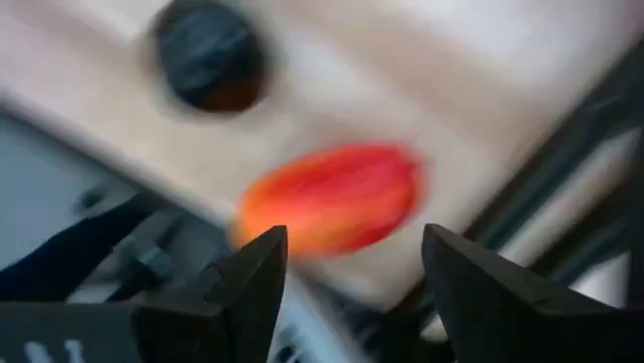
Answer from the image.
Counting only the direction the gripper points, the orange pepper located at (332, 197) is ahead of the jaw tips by 5.7cm.
